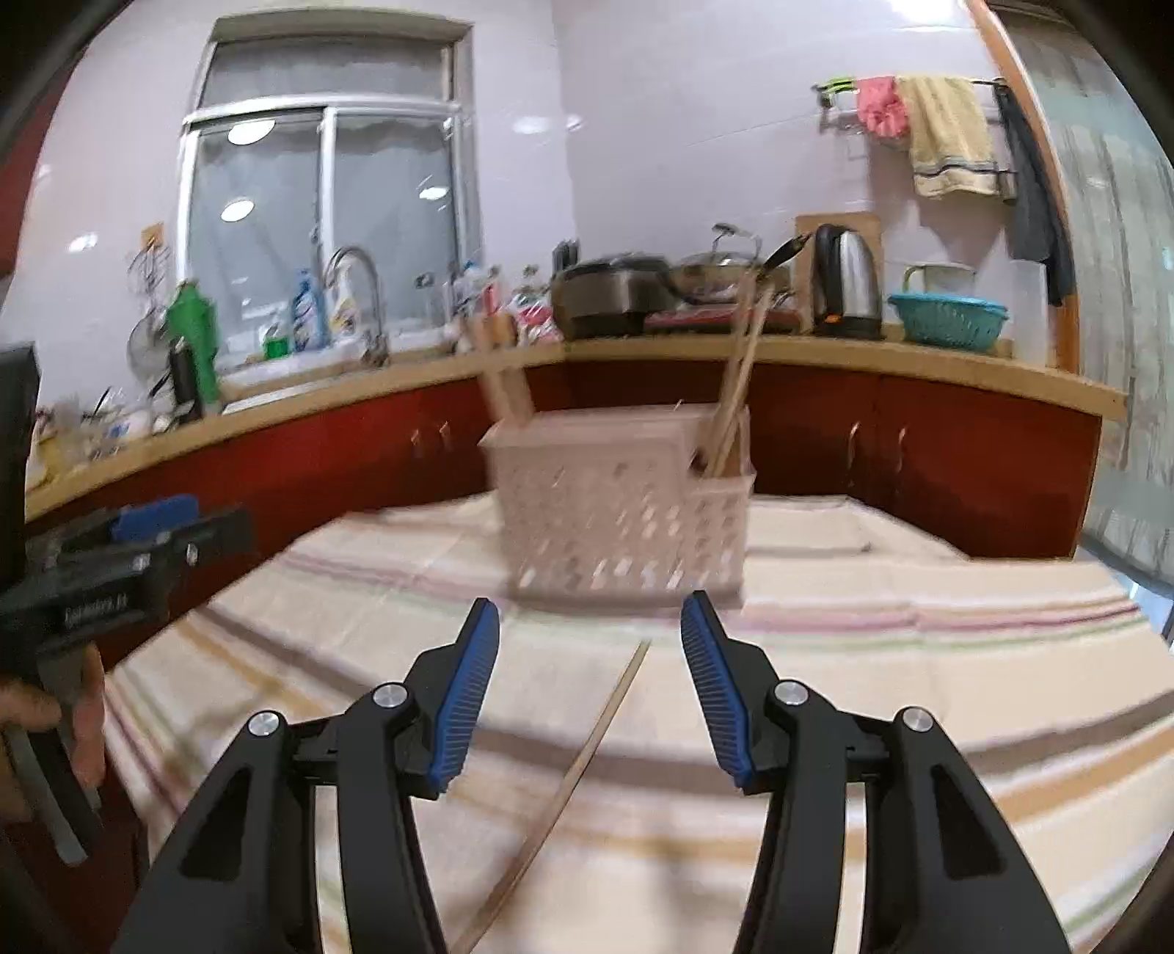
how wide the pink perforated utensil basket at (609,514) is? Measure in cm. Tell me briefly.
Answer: Probably around 17.6cm.
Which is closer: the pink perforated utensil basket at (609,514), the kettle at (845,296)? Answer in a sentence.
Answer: The pink perforated utensil basket is closer.
